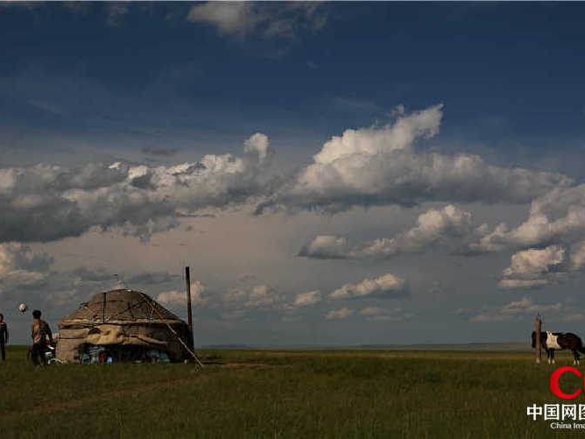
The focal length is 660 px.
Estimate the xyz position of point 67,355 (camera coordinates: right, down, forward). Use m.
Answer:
(-12.56, 7.60, 36.64)

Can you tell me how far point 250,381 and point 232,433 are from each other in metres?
11.5

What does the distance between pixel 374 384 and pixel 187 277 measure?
16.6m

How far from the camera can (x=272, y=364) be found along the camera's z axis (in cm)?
3679

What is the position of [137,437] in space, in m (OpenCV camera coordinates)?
(-3.34, 4.72, 14.22)

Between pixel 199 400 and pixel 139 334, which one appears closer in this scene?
pixel 199 400

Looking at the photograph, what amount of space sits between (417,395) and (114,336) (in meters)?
19.3

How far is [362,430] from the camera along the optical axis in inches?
585

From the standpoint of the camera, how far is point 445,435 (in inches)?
563

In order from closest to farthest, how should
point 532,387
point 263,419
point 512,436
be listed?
point 512,436 → point 263,419 → point 532,387

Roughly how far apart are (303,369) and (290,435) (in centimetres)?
1746

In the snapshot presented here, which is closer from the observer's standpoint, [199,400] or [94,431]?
[94,431]

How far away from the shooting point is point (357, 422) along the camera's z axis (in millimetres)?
15815

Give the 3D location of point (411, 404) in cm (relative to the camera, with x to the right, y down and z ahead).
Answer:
(350, 546, 1969)

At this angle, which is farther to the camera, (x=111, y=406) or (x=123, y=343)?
(x=123, y=343)

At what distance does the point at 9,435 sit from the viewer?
1450cm

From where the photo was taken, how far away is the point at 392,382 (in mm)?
26344

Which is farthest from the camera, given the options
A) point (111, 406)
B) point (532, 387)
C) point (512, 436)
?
point (532, 387)

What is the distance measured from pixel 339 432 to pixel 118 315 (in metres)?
24.8

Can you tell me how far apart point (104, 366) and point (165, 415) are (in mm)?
14560

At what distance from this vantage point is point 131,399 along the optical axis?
21572mm

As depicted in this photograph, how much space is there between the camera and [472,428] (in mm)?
15084

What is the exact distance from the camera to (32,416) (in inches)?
713
